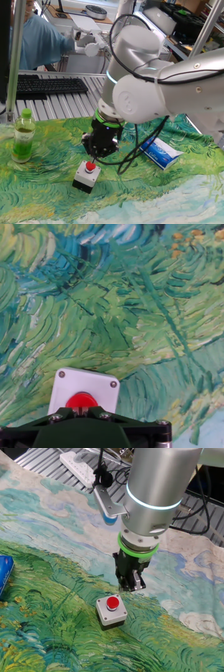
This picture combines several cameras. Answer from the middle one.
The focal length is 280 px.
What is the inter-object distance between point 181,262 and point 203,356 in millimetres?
127

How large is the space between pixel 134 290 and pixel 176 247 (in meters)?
0.079

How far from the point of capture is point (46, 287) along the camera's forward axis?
0.378m

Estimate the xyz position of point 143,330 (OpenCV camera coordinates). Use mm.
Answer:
(42, -8, 382)

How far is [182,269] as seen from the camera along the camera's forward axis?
388mm

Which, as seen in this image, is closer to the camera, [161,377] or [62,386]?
[62,386]

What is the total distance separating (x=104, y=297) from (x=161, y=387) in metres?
0.142

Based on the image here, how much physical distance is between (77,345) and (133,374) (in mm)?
85

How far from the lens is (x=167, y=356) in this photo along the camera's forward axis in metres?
0.381

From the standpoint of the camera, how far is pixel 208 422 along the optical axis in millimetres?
380

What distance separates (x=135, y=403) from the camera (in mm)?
376

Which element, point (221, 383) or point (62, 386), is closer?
point (62, 386)

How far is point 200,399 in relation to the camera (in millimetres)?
381

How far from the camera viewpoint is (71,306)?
14.89 inches

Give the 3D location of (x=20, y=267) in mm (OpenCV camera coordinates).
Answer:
(-125, -94, 377)

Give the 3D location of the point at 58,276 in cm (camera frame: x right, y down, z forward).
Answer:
(-7.2, -8.2, 37.9)

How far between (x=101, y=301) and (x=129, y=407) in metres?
0.147

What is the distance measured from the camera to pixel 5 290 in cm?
37.5

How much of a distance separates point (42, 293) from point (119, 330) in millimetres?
116

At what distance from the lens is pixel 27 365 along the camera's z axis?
371mm
